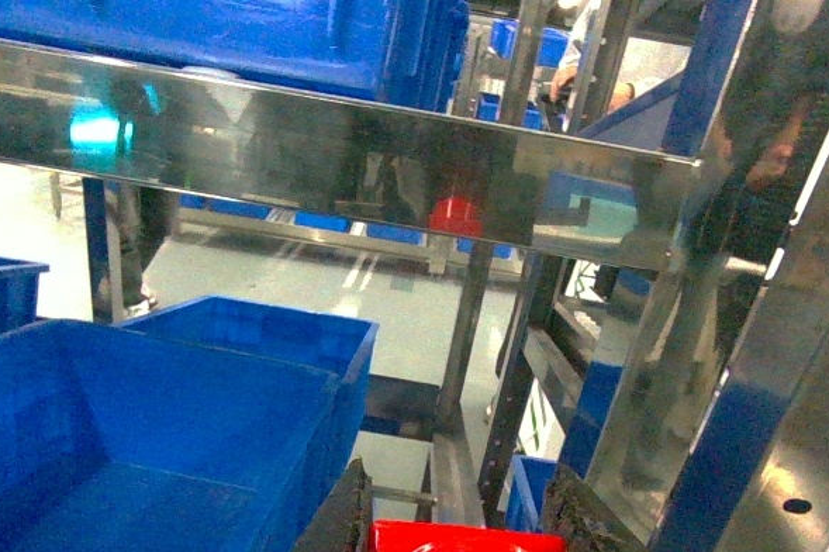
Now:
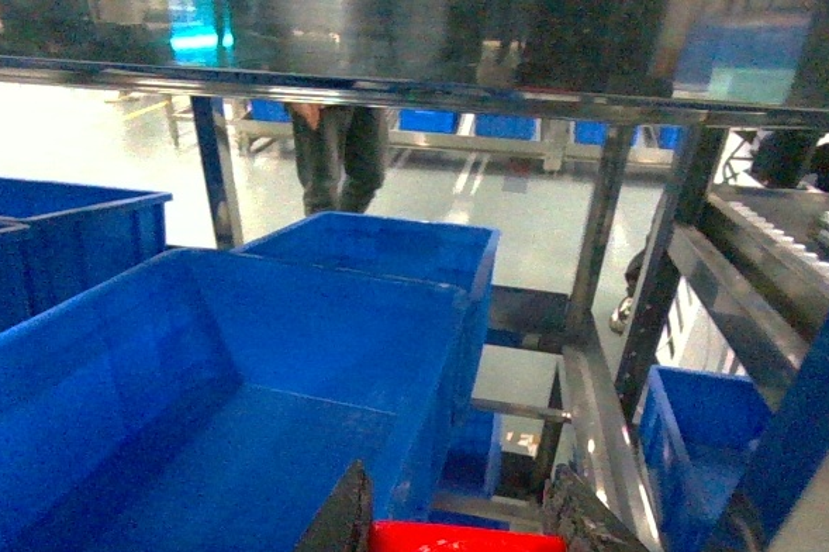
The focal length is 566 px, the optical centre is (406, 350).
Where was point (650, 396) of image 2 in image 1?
[515, 484]
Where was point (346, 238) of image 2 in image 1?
[231, 322]
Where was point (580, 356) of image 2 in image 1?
[449, 444]
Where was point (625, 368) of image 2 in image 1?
[490, 456]
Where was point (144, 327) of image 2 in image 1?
[2, 397]
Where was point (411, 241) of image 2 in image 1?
[295, 329]
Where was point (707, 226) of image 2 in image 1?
[553, 331]
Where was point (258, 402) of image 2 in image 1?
[121, 479]
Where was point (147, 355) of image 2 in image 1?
[1, 427]
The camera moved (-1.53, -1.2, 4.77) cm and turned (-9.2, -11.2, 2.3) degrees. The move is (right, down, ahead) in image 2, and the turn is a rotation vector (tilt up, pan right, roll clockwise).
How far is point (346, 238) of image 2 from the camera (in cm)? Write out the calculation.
Same point in image 1: (231, 322)
Lens distortion: small
Corrected for the turn = (231, 322) rotated by (9.2, 11.2, -2.3) degrees = (342, 237)
Shift in x = 342 - 346 = -4 px, too small to triangulate
Depth ~ 104.1 cm
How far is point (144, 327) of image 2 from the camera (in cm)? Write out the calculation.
Same point in image 1: (2, 397)
Lens distortion: small
Corrected for the turn = (2, 397) rotated by (9.2, 11.2, -2.3) degrees = (151, 318)
Shift in y = 318 - 327 = -9 px, too small to triangulate
Depth ~ 57.4 cm
